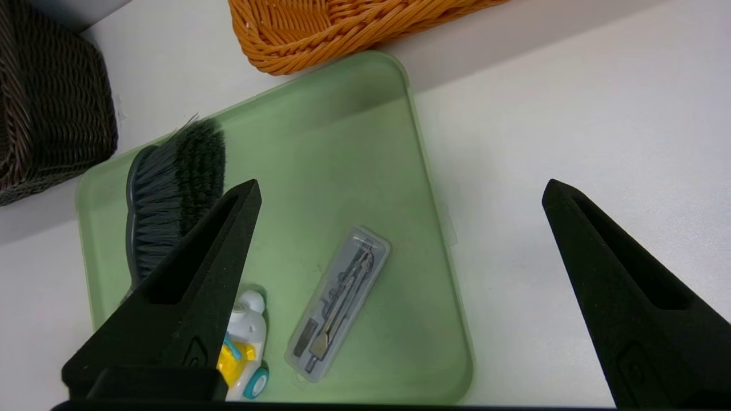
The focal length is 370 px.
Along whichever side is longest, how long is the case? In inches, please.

5.0 inches

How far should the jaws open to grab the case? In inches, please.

1.5 inches

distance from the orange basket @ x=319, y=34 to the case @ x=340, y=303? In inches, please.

7.3 inches

